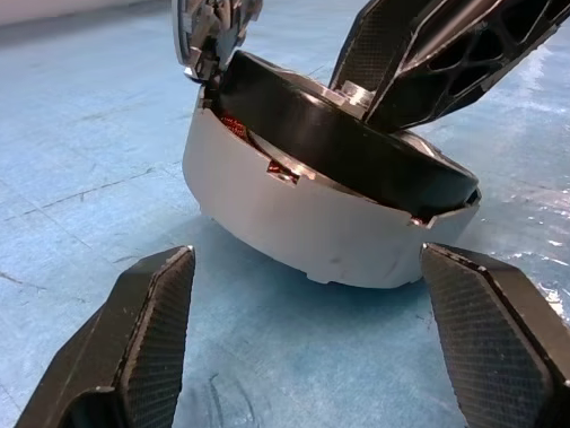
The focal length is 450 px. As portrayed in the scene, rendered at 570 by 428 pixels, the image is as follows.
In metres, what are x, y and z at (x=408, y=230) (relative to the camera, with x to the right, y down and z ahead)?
(0.032, 0.005, 0.117)

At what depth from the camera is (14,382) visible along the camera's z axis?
0.113m

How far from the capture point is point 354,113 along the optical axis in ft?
0.385

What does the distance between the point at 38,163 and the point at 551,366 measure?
227 millimetres

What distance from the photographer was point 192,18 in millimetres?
102

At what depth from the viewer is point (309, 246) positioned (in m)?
0.117

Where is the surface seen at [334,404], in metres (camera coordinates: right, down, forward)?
(0.012, 0.047, 0.109)

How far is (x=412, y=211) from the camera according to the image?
11.5cm

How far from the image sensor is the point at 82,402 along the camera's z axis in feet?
0.195

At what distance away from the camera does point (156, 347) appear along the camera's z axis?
0.247ft

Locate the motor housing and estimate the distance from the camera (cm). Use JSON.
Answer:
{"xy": [296, 209], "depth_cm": 11.1}

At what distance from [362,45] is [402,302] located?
83 millimetres

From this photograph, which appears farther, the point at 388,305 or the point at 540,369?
the point at 388,305

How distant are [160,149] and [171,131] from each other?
0.87 inches

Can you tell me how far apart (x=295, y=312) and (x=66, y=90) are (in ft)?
0.864

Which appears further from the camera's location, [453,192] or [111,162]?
[111,162]

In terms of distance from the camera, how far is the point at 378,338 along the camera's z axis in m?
0.125

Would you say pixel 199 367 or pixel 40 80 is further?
pixel 40 80
